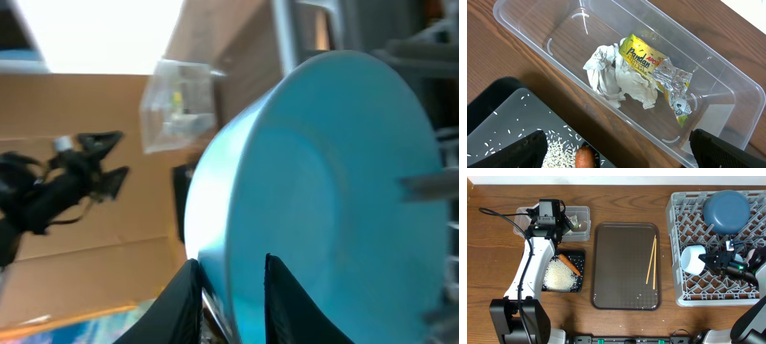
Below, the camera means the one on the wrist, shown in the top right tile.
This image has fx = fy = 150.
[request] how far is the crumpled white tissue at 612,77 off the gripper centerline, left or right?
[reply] left: 0.8cm
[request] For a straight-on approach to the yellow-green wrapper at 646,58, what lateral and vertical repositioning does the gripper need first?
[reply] right: 4.7cm; up: 0.4cm
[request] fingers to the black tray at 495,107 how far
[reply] 23.5cm
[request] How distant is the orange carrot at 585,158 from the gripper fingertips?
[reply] 14.2cm
